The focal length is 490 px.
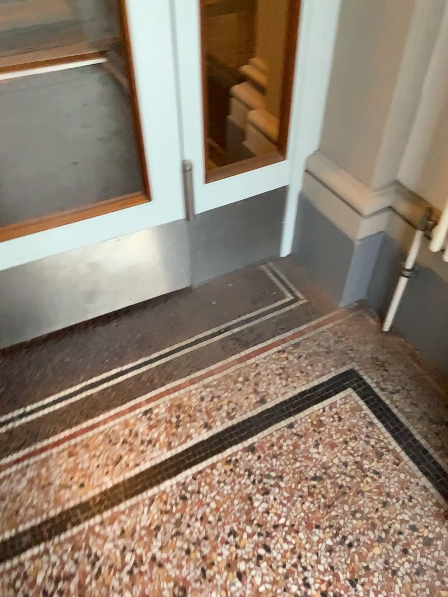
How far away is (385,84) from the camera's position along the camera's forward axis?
49.7 inches

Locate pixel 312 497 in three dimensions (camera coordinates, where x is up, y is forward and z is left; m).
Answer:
(-0.52, 1.26, -0.23)

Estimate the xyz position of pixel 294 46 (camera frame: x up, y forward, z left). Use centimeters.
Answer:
(69, 138, -20)

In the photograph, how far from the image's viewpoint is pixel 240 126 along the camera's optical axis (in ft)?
6.57

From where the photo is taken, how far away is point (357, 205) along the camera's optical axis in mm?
1472

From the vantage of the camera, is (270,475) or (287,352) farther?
(287,352)

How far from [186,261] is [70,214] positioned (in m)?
0.44

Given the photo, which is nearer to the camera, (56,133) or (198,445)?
(198,445)

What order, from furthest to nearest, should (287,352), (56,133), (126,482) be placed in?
(56,133), (287,352), (126,482)

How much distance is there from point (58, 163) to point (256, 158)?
1195mm

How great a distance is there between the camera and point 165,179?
1436mm

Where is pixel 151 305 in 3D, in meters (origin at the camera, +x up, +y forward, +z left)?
(-0.05, 1.73, 0.25)

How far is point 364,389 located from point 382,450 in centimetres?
20

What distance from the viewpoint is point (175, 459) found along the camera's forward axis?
133cm

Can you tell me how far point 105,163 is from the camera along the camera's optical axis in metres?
2.38

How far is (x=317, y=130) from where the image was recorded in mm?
1562

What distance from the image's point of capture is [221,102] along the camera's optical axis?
215 centimetres

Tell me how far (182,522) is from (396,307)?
92 centimetres

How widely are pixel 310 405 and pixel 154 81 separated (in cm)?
98

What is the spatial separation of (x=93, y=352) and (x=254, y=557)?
78 centimetres

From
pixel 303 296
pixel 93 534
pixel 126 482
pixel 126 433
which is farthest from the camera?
pixel 303 296

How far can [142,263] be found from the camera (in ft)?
5.27

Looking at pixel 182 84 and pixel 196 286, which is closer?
pixel 182 84
